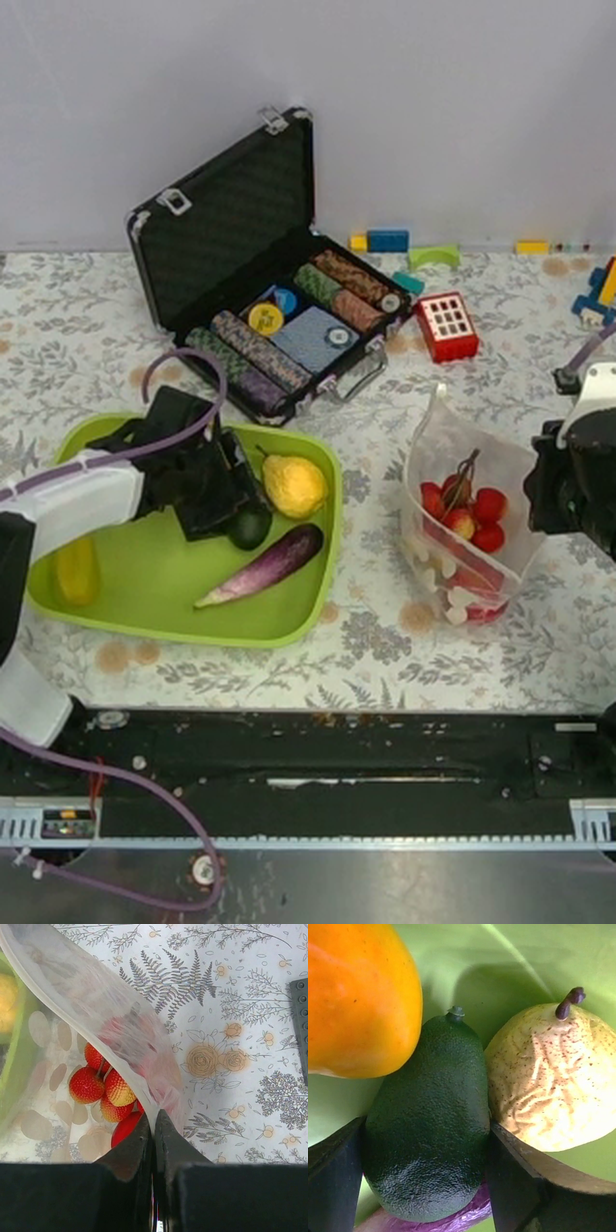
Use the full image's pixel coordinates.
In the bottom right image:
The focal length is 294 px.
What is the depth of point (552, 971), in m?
0.105
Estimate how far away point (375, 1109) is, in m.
0.121
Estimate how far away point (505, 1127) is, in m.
0.125
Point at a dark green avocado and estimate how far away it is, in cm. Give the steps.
Position in the image: (427, 1118)
Edge pixels: (414, 1221), (442, 1015)
Apparent size = sqrt((442 - 414)^2 + (1221 - 1015)^2) = 208 px
Actual size: about 8.4 cm
Distance from the camera = focal length * actual size / apparent size = 294 * 8.4 / 208 = 11.9 cm
